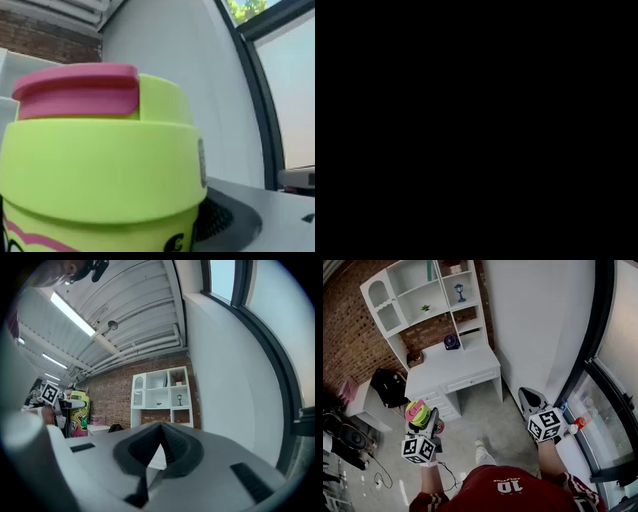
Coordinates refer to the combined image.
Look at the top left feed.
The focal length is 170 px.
the lime-green cup located at 103,200 observed depth: 5 centimeters.
the surface at 170,49 depth (from camera): 100 centimeters.
the lime-green cup located at 103,200 distance from the surface at 214,126: 78 centimeters.
the surface at 64,36 distance from lens: 134 centimeters.
line length the surface at 244,93 to the surface at 171,10: 69 centimeters.
